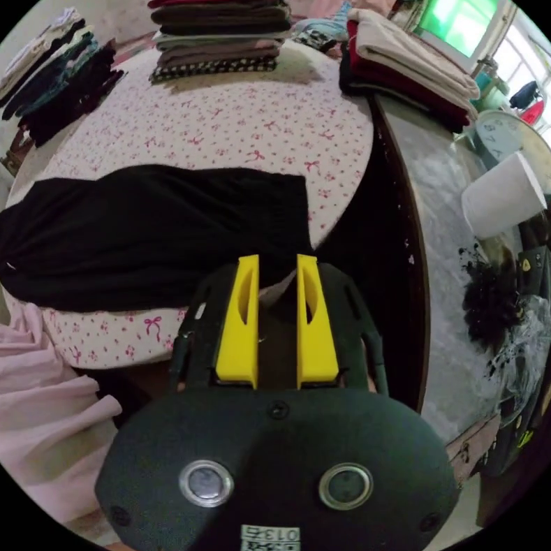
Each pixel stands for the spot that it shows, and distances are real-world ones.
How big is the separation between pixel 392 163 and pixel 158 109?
0.65 m

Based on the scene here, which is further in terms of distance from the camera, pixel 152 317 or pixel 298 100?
pixel 298 100

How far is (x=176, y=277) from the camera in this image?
284 millimetres

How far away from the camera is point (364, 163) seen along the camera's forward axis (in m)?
0.35

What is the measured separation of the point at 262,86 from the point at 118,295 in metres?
0.63

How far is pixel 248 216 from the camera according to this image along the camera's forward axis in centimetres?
30.9

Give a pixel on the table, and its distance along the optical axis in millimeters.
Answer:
(232,121), 362 millimeters

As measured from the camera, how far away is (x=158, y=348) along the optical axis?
0.27 m

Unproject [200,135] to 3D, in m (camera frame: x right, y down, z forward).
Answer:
(-0.171, -0.311, 0.351)

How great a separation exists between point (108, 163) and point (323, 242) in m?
0.54

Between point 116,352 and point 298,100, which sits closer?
point 116,352

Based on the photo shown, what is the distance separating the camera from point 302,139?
35.8 centimetres

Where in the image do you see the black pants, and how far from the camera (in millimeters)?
(148, 233), 294 millimeters

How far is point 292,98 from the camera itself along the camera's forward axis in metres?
0.39

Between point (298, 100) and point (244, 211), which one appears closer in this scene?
point (244, 211)

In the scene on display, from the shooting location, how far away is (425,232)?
286 mm

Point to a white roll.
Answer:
[504,195]

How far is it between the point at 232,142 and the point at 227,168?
0.277 ft

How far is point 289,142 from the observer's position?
35.4 centimetres

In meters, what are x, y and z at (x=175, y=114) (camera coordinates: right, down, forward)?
(-0.266, -0.418, 0.367)

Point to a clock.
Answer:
(497, 135)
